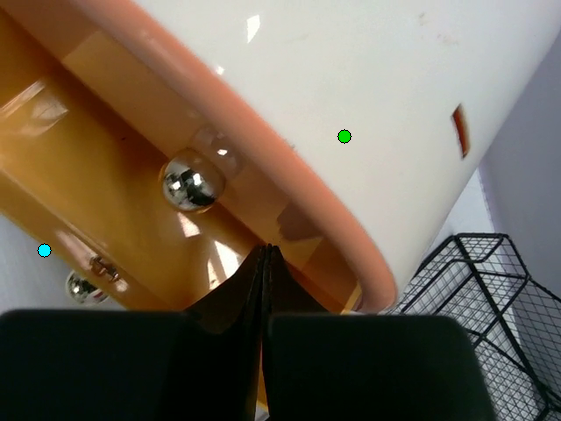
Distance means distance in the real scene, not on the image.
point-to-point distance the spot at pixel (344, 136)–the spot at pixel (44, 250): 11.6 inches
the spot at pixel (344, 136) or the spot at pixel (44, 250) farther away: the spot at pixel (44, 250)
